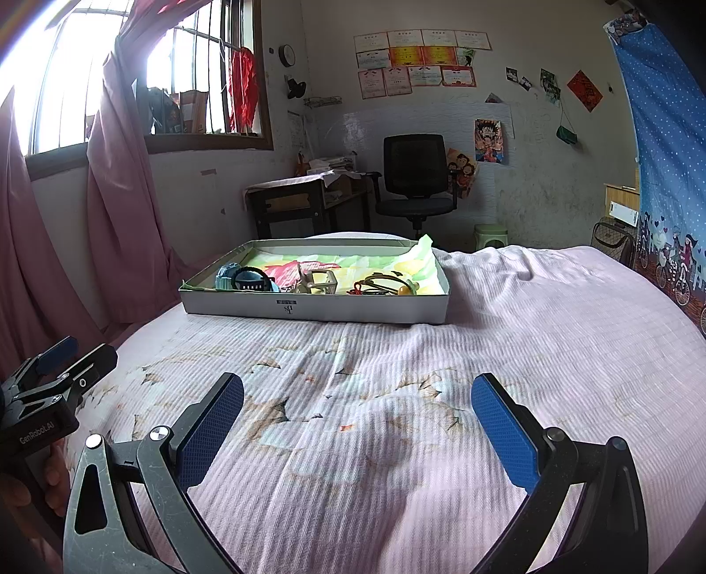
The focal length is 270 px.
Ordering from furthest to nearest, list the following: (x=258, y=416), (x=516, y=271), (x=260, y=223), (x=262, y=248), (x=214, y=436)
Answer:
(x=260, y=223)
(x=262, y=248)
(x=516, y=271)
(x=258, y=416)
(x=214, y=436)

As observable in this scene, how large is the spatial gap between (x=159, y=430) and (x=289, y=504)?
0.270 feet

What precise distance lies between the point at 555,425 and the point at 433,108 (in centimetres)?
227.8

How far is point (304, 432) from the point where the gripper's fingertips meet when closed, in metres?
0.067

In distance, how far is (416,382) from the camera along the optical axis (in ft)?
0.689

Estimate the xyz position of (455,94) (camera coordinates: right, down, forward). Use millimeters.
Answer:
(801, -1620, 1595)

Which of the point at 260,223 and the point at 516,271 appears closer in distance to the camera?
the point at 516,271

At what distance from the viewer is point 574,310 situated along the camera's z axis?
29.4 centimetres

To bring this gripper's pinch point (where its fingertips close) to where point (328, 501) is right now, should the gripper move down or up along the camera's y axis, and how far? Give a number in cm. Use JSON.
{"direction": "down", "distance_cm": 6.8}

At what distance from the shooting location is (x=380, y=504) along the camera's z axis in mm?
114

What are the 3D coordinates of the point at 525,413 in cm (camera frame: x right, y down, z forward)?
(5.8, 3.9, 7.2)

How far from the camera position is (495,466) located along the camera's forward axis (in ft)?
0.408

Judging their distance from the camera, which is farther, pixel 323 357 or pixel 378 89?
pixel 378 89

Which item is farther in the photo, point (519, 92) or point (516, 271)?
point (519, 92)

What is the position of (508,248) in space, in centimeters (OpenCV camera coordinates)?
(37.5, -12.0, 57.8)

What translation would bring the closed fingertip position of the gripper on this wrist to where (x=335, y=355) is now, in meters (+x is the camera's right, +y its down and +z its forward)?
(-0.019, 0.018, 0.125)

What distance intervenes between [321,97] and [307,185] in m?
1.427

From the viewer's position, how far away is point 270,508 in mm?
102

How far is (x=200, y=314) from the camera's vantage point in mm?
321

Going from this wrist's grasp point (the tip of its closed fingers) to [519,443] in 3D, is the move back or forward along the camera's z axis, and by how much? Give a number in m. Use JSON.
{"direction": "back", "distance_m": 0.066}

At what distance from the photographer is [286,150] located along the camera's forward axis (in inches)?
59.33

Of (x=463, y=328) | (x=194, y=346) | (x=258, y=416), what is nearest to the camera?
(x=258, y=416)

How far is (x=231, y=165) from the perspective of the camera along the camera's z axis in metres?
1.043

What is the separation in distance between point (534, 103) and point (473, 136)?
693mm

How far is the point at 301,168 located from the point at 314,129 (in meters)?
0.616

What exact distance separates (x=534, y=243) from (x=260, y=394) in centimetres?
247.9

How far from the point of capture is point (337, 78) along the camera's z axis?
1.725 metres
